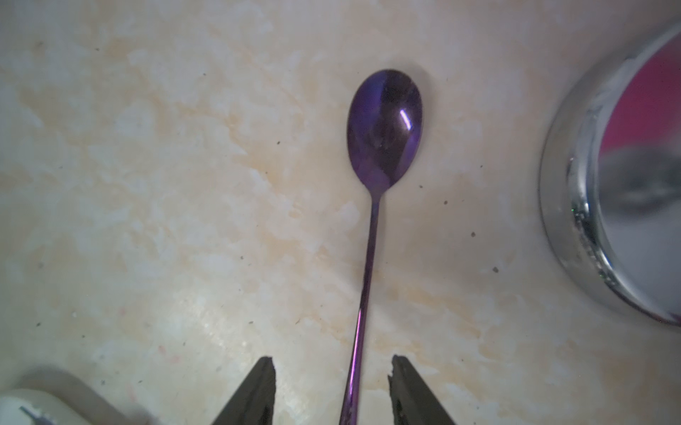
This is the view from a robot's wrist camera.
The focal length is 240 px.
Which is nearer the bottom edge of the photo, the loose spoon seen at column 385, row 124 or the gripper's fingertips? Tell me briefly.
The gripper's fingertips are nearer the bottom of the photo than the loose spoon seen at column 385, row 124.
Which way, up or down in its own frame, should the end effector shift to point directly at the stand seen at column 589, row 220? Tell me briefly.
Move up.
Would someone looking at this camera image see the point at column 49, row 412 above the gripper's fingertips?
No.
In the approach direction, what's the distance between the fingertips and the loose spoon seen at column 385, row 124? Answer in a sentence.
Along where the gripper points, the separation between its tips and the loose spoon seen at column 385, row 124 is 7.6 cm.
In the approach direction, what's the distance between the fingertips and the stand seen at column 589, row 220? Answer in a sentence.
Along where the gripper points, the separation between its tips and the stand seen at column 589, row 220 is 3.9 cm.
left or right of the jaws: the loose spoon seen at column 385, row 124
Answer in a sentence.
With respect to the fingers, the loose spoon seen at column 385, row 124 is located on the right.
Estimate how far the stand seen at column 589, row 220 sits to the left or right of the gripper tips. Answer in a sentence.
Laterally, the stand seen at column 589, row 220 lies away from the gripper tips by 11.3 cm to the right.
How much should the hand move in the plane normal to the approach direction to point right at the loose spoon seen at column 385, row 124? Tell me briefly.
Go 2.1 cm to the right and 7.2 cm up.
